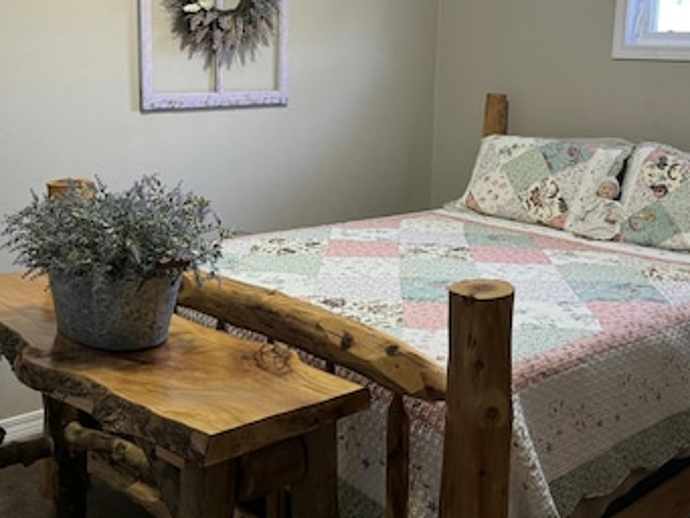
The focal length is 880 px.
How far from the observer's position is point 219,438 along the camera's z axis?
1.40 metres

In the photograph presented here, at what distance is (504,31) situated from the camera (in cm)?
397

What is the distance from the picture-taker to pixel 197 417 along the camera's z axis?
1.45 metres

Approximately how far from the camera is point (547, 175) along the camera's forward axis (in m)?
3.45

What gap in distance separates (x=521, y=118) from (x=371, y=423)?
2.43 meters

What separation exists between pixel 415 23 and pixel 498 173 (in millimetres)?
990

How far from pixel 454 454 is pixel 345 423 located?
40cm

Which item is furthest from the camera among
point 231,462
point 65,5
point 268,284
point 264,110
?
point 264,110

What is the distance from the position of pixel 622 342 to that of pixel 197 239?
1.09 m

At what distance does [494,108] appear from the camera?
3942 mm

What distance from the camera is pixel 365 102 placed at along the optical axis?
400cm

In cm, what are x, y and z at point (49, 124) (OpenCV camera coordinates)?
(-101, -46, 299)

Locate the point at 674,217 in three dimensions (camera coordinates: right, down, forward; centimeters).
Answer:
(116, -15, 307)

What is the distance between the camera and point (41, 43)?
2.91 meters

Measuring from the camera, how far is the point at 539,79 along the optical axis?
12.7ft

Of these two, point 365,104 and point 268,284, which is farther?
point 365,104

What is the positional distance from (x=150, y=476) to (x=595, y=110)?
2.64m

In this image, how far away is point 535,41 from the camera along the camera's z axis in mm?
3862

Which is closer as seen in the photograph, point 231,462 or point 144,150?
point 231,462

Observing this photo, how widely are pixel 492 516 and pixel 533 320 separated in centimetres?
72

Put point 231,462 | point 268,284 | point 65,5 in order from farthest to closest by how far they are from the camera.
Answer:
point 65,5 > point 268,284 > point 231,462

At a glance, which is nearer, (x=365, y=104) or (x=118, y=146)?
(x=118, y=146)

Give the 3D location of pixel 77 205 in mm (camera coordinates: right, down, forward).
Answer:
(-519, -106, 1716)
